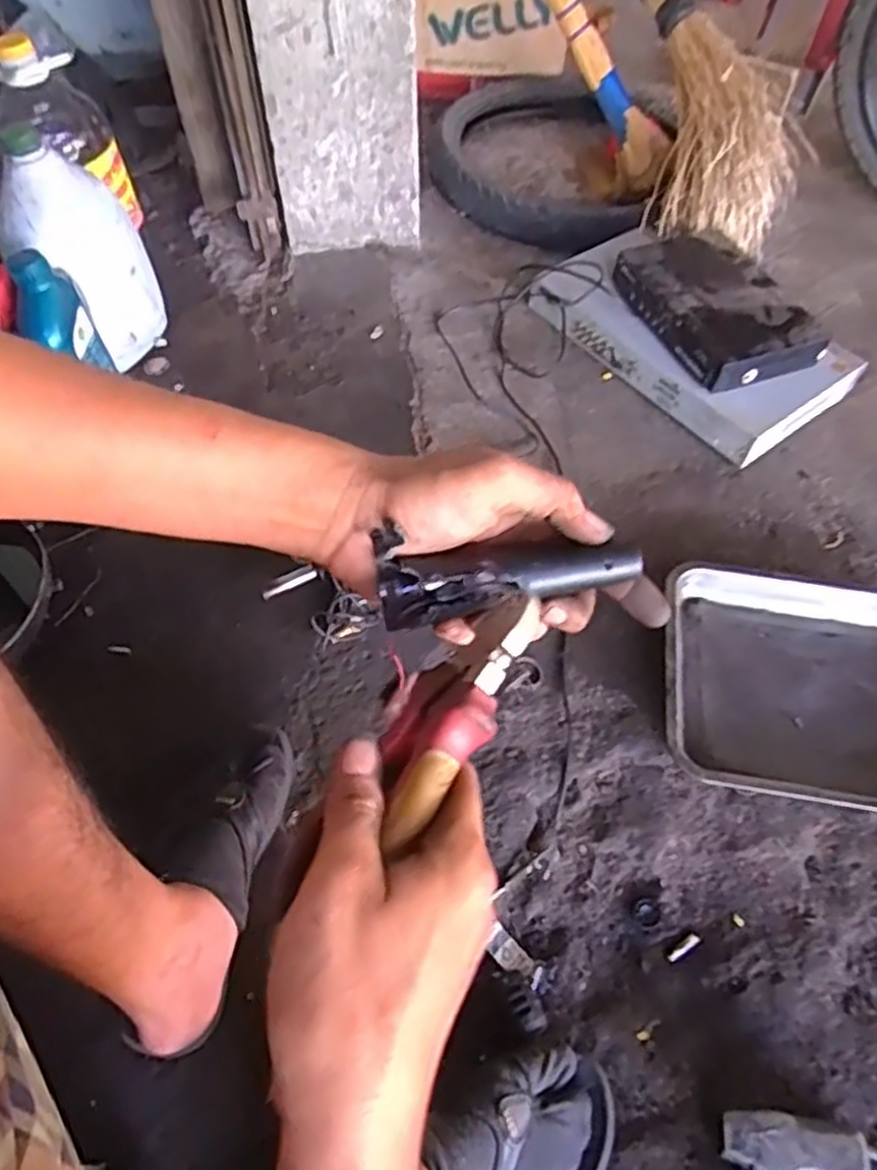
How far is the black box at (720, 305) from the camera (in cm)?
106.4
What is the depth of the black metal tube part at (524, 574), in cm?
36.3
